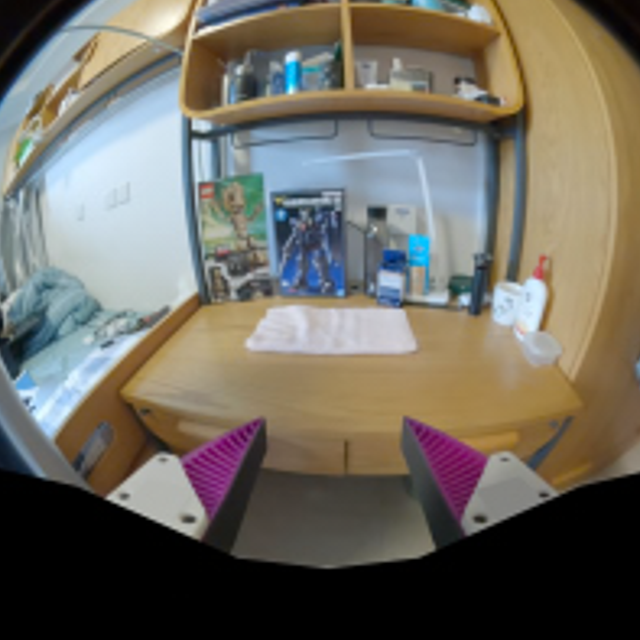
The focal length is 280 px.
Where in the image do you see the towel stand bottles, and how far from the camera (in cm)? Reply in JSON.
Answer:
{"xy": [394, 271], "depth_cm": 69.8}

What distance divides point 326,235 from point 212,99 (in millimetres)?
563

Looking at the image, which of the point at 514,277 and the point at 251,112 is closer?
the point at 251,112

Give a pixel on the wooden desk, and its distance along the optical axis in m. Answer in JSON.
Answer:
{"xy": [209, 388], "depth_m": 0.489}

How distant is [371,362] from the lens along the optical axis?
53.7 centimetres

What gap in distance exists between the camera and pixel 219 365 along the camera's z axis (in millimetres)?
549

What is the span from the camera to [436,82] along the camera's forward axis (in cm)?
57.5

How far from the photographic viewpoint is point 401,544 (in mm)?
775

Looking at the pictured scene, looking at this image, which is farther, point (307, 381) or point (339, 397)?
point (307, 381)

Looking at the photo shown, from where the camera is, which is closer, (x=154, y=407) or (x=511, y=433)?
(x=511, y=433)

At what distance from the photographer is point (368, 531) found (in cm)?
85.0

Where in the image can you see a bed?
(56, 332)

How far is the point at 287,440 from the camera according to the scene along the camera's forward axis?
1.387ft

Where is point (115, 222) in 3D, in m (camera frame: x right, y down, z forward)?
(-0.945, -0.435, 0.987)

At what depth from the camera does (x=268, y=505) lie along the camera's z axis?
38.53 inches

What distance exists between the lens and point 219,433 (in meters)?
0.428

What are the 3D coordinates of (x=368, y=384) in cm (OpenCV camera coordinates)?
(8.4, 11.3, 48.3)

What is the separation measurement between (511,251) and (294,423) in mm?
686

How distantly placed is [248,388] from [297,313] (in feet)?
0.885

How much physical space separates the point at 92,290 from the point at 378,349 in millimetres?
1551
